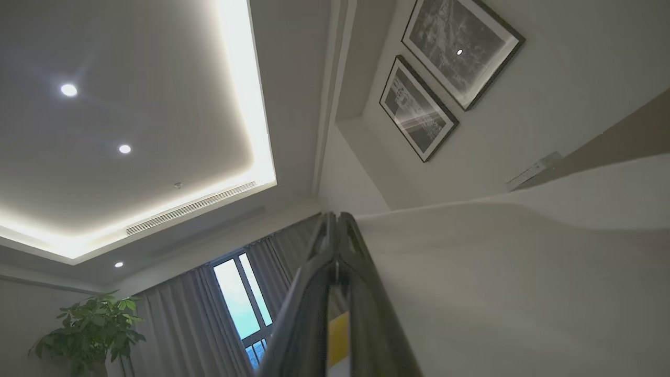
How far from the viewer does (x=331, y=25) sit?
1.669m

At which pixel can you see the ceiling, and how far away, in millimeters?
(131,120), 1742 millimeters

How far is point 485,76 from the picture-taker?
1.220 metres

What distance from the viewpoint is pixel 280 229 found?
366.2 cm

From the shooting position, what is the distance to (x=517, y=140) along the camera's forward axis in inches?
47.75

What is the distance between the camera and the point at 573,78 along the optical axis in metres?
0.936

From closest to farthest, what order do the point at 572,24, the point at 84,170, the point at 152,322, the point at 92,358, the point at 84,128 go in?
the point at 572,24 → the point at 84,128 → the point at 84,170 → the point at 92,358 → the point at 152,322

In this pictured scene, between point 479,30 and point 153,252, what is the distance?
3.737 metres

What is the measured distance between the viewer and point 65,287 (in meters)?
2.475

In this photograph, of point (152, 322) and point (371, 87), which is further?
point (152, 322)

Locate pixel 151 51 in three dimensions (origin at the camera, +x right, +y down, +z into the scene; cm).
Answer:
(-107.8, -86.7, 144.5)

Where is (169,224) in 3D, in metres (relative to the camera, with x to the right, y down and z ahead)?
(-1.779, 0.269, 2.705)

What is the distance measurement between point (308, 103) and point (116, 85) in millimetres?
1325

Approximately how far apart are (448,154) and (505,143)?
375 mm

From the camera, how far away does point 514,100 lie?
1.156 meters

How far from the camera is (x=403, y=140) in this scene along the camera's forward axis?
6.423ft

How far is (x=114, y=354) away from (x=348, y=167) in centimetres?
270.8

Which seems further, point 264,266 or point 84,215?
point 264,266
